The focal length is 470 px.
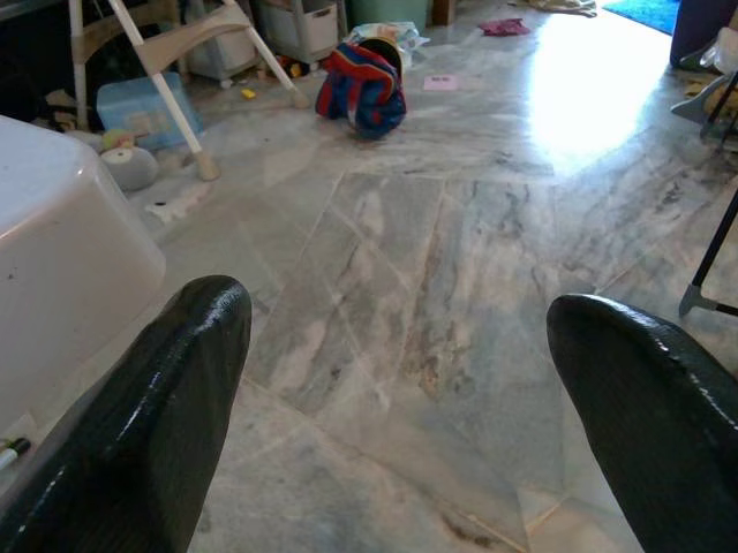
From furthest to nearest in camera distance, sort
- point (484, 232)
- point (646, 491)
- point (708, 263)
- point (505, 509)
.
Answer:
1. point (484, 232)
2. point (708, 263)
3. point (505, 509)
4. point (646, 491)

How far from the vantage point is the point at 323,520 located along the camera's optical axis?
74.3 centimetres

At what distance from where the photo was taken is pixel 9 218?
0.456 ft

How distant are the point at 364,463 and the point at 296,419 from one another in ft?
0.494

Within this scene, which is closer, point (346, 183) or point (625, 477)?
point (625, 477)

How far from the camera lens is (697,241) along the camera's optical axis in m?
1.154

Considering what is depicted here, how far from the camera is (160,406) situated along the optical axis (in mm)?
61

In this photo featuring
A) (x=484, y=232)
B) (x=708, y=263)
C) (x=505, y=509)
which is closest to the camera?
(x=505, y=509)

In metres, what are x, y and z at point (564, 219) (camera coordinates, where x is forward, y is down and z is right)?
(1.231, -0.149, 0.502)

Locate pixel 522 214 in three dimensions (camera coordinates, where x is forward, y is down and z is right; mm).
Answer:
(1252, -164, 399)

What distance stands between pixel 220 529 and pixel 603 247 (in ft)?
3.365

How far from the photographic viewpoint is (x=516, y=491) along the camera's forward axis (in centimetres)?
76.7

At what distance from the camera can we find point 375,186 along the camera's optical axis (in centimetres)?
136.6

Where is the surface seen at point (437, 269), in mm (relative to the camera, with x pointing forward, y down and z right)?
(1120, -17, 152)

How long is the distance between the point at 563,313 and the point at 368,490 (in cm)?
76.2

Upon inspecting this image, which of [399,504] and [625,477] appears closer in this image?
[625,477]

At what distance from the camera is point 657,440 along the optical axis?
0.068 metres

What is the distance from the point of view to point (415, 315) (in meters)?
1.022

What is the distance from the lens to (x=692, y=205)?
125.1cm

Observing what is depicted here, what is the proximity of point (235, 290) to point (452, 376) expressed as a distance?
86.4cm

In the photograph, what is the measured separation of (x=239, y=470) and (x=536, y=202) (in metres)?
0.994

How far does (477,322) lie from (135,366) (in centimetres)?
97.6

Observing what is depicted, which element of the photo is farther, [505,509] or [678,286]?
[678,286]
